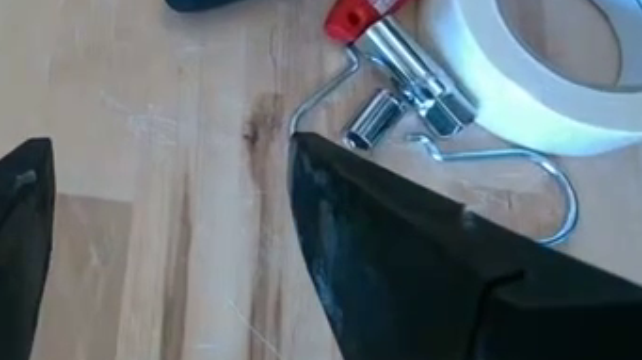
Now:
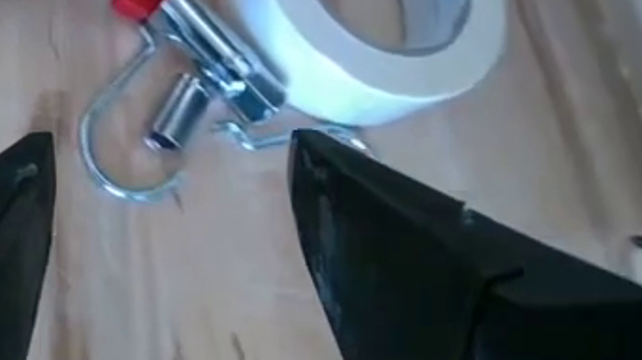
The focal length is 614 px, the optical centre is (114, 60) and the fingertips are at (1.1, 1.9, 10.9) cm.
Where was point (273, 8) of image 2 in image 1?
[468, 39]
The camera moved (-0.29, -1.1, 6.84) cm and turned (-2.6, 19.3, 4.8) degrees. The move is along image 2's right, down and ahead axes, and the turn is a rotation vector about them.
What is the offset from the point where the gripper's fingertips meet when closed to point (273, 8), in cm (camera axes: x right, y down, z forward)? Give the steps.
Same point in image 1: (468, 39)
Lens distortion: small
Corrected for the turn = (468, 39) rotated by (2.6, -19.3, -4.8) degrees = (227, -3)
Shift in x = 227 − 273 = -46 px
Pixels from centre = 227 − 114 = 113 px
Depth = (focal length × move right − pixels from centre × move ahead) ÷ shift = (614 × (-0.29) − 113 × 6.84) ÷ (-46) = (-178.06 − 772.92) ÷ (-46) = -950.98 ÷ (-46) = 20.7 cm
Right of the camera = (x − centre x) × depth ÷ focal length = (273 − 114) × 20.7 ÷ 614 = 5.4 cm
Down from the camera = (y − centre y) × depth ÷ focal length = (8 − 60) × 20.7 ÷ 614 = -1.8 cm
From the fingertips = (right, down, depth) − fingertips = (5.4, -1.8, 20.7) − (1.1, 1.9, 10.9) = (4.3, -3.7, 9.8) cm
Between the fingers? no
